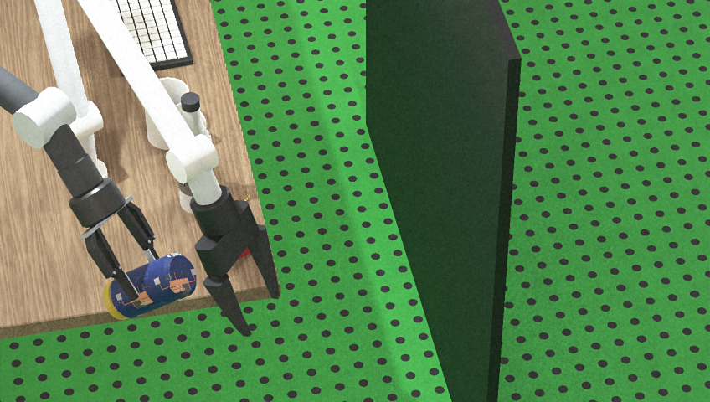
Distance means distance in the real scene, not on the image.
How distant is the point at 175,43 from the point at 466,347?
29.81 inches

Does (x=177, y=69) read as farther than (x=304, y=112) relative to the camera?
No

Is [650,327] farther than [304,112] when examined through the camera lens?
No

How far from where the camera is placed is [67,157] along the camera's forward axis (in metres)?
2.85

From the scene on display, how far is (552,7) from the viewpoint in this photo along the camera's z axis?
15.995 ft

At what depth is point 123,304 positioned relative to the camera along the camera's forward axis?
9.526ft

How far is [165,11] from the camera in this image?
3.85 m

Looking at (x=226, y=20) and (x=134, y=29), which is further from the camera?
(x=226, y=20)

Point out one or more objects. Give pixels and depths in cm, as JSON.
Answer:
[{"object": "jar", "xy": [151, 286], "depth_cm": 286.6}]

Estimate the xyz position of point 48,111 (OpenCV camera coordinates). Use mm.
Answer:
(-412, -120, 2829)

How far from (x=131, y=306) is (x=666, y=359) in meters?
1.53

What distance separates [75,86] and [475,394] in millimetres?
935

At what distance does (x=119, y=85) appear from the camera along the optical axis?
373.0 centimetres

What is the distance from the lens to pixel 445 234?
3.84 m

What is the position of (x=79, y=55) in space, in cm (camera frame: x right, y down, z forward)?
(-49.6, -26.1, 378.8)

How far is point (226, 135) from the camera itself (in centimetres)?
363.8

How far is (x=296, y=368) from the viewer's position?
161.34 inches

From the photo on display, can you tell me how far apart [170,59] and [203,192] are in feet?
2.48
